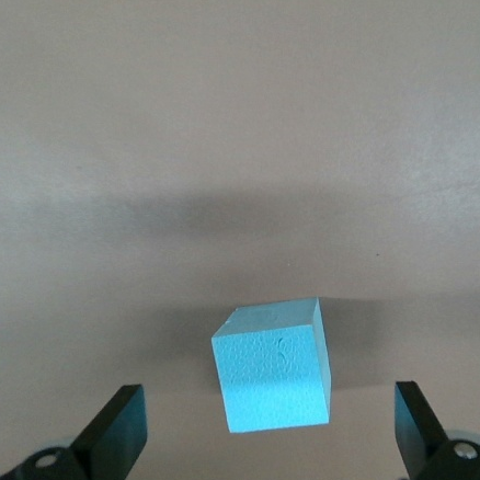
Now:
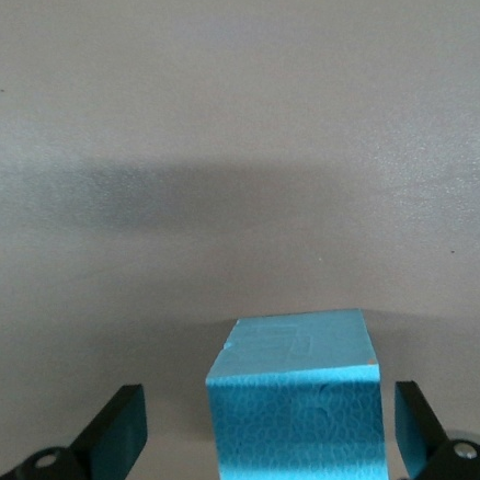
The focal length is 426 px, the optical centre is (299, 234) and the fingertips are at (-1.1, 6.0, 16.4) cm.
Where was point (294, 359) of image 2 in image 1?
[265, 325]
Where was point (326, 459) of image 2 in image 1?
[284, 384]
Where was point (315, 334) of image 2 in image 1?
[282, 312]
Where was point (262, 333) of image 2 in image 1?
[250, 314]
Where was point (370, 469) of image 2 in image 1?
[312, 389]
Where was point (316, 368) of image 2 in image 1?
[276, 328]
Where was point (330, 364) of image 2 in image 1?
[284, 325]
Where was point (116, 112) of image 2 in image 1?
[142, 162]
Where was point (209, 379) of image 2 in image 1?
[213, 338]
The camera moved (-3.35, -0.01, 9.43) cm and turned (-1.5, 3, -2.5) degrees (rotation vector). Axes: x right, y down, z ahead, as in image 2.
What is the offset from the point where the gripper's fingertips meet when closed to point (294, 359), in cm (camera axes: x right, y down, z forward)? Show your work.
Same point in image 1: (265, 325)
Lens distortion: small
Without the rotation = (265, 325) rotated by (1.5, -3, 2.5) degrees = (239, 312)
Disparity in x = 239 - 294 = -55 px
Pixels from centre = 239 - 299 = -60 px
Depth = (focal length * move right - pixels from centre * move ahead) / disparity = (426 * (-3.35) - (-60) * 9.43) / (-55) = (-1427.1 - (-565.8)) / (-55) = -861.3 / (-55) = 15.7 cm
Right of the camera = (x - centre x) * depth / focal length = (294 - 299) * 15.7 / 426 = -0.2 cm
Down from the camera = (y - centre y) * depth / focal length = (359 - 234) * 15.7 / 426 = 4.6 cm
Offset = (right, down, depth) - fingertips = (-0.2, 4.6, 15.7) - (-1.1, 6.0, 16.4) = (0.9, -1.4, -0.7) cm
Would the fingertips close on that exact spot? maybe
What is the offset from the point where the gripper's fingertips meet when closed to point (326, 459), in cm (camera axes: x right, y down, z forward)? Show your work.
Same point in image 1: (284, 384)
Lens distortion: small
Without the rotation = (284, 384) rotated by (1.5, -3, 2.5) degrees = (256, 371)
Disparity in y = 371 - 459 = -88 px
Pixels from centre = 371 - 234 = 137 px
Depth = (focal length * move down - pixels from centre * move ahead) / disparity = (426 * (-0.01) - 137 * 9.43) / (-88) = (-4.26 - 1291.91) / (-88) = -1296.17 / (-88) = 14.7 cm
Right of the camera = (x - centre x) * depth / focal length = (326 - 299) * 14.7 / 426 = 0.9 cm
Down from the camera = (y - centre y) * depth / focal length = (459 - 234) * 14.7 / 426 = 7.8 cm
Offset = (right, down, depth) - fingertips = (0.9, 7.8, 14.7) - (-1.1, 6.0, 16.4) = (2.0, 1.8, -1.7) cm
Would the fingertips close on that exact spot? maybe
